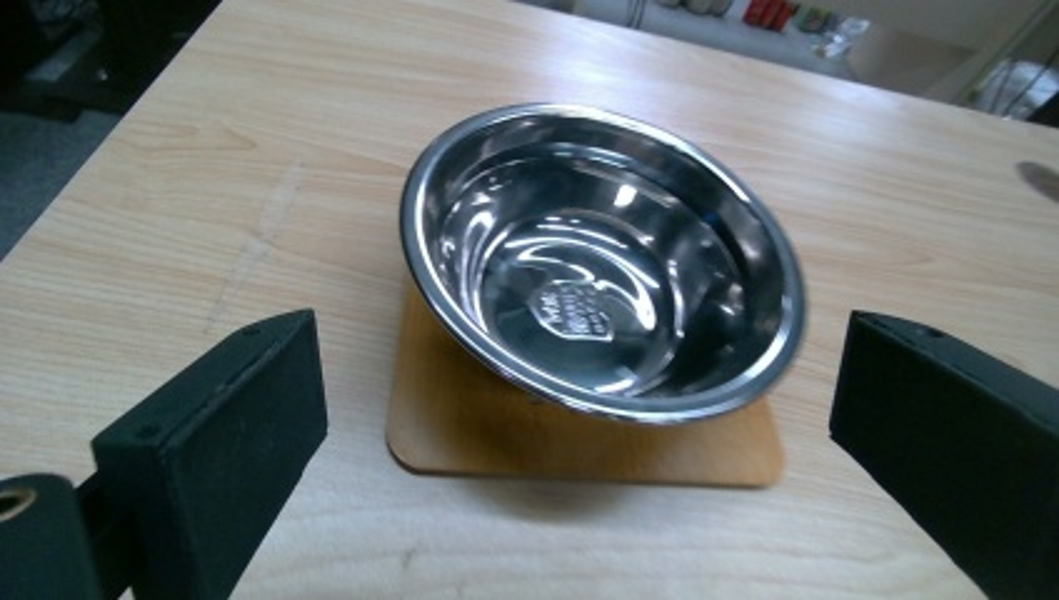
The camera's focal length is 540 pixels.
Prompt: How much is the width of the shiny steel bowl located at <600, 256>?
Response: 131 mm

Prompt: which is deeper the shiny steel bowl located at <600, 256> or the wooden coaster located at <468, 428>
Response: The shiny steel bowl

